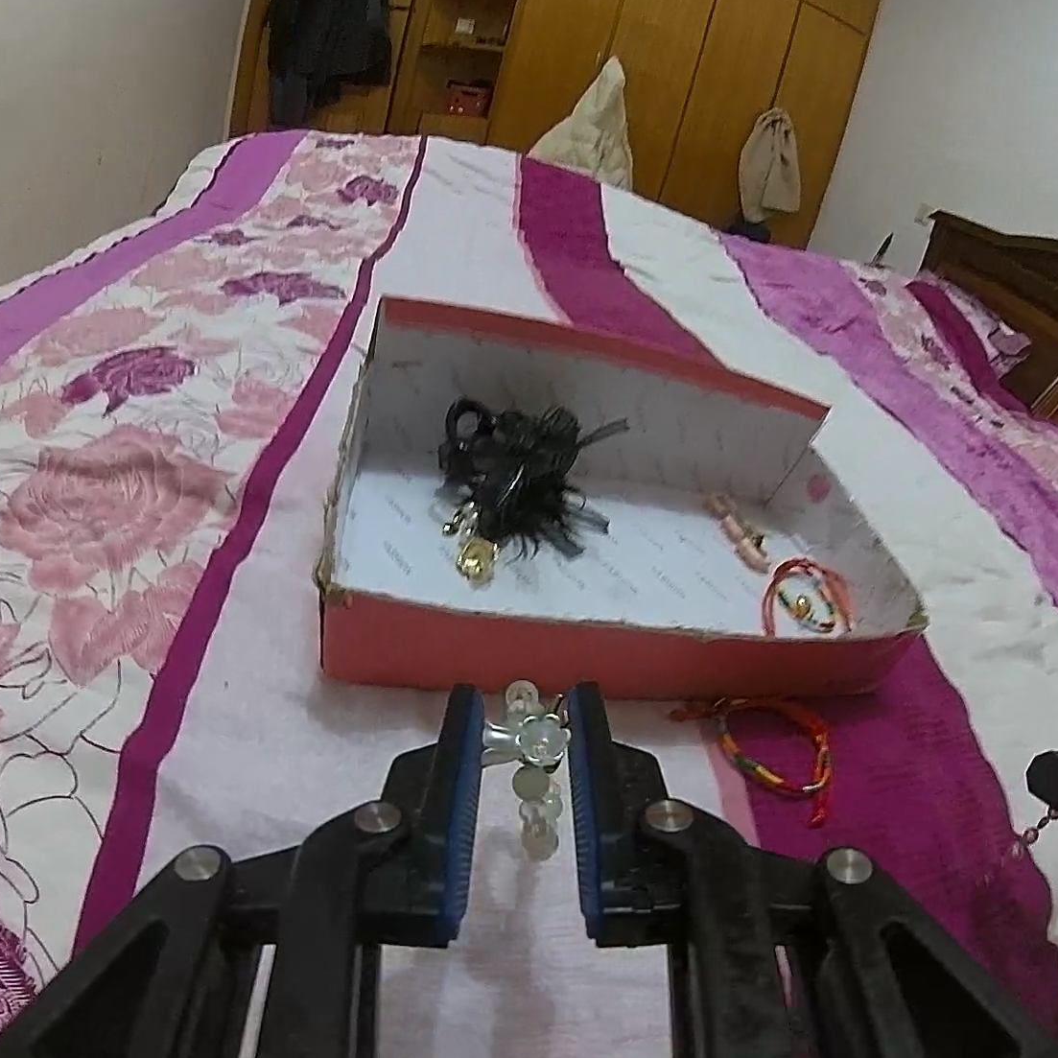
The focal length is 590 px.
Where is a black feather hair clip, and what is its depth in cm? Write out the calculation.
Position in the image: (517, 477)
Opposite edges: (522, 557), (535, 413)
Apparent span = √((535 - 522)² + (557 - 413)²) = 145 px
True span ≈ 7.3 cm
Distance = focal length · true span / apparent span = 590 · 7.3 / 145 = 29.7 cm
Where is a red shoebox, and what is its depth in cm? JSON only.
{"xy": [608, 654], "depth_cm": 19.7}
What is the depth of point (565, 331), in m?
0.281
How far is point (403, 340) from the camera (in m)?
0.274
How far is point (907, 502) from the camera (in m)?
0.437
